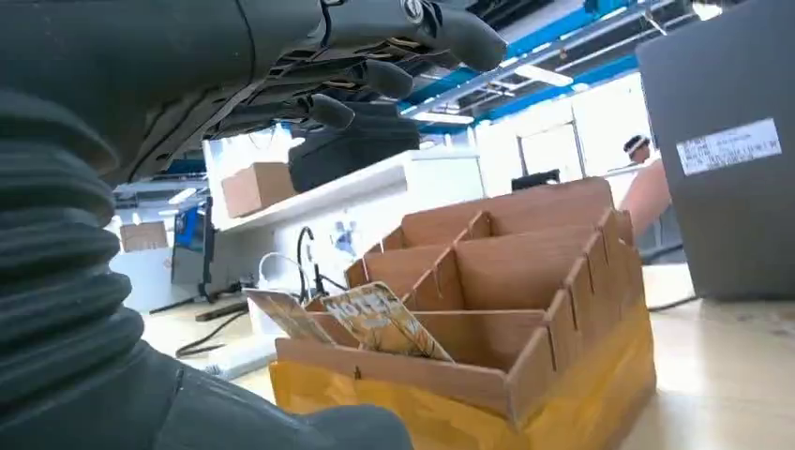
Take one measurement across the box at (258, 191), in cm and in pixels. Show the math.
Actual size ≈ 11.4 cm
Endpoints: (250, 166), (263, 208)
Apparent size = √((263 − 250)² + (208 − 166)²) = 44 px
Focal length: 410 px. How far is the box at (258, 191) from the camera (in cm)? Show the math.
Distance = focal length × actual size ÷ apparent size = 410 × 11.4 ÷ 44 = 106.2 cm
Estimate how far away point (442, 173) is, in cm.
68.8
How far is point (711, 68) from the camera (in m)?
0.336
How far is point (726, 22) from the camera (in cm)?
32.0
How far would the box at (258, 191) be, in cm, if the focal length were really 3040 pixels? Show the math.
Distance = focal length × actual size ÷ apparent size = 3040 × 11.4 ÷ 44 = 787.6 cm
